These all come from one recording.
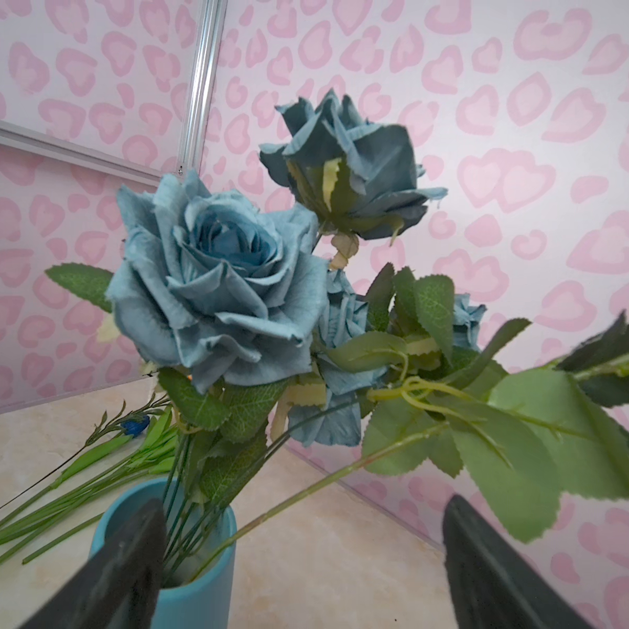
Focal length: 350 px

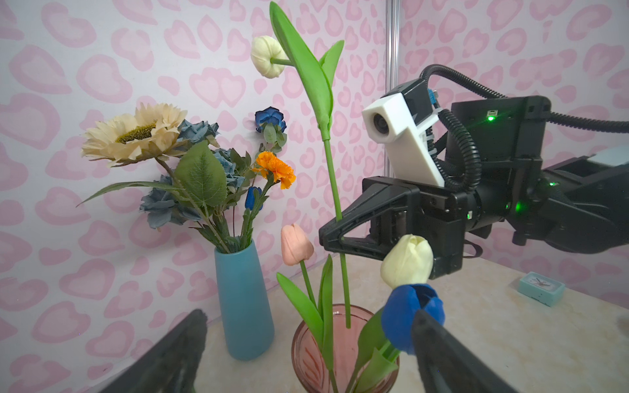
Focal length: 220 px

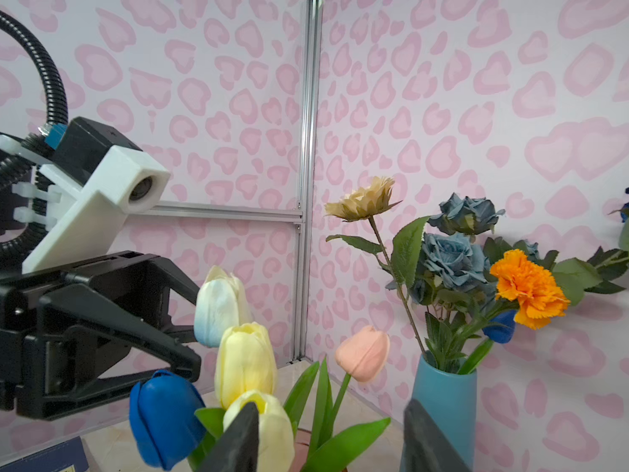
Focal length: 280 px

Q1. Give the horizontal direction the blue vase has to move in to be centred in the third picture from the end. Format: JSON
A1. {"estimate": "right"}

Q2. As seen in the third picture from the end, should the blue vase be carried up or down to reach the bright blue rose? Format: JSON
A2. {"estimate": "up"}

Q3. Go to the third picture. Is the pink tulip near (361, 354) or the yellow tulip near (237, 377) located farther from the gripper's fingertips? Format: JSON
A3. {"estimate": "pink tulip"}

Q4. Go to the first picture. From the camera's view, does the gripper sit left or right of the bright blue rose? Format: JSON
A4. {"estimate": "right"}

